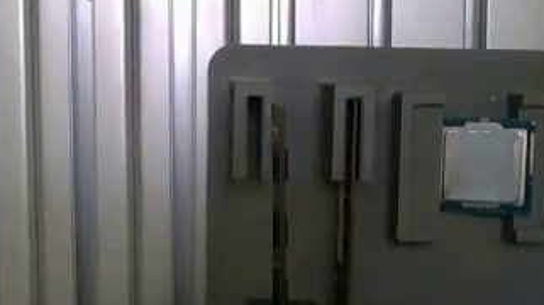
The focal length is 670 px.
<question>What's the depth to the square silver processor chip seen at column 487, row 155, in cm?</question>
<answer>Approximately 25.5 centimetres.</answer>
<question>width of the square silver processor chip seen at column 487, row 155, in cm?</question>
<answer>Around 3.1 centimetres, I'd say.</answer>
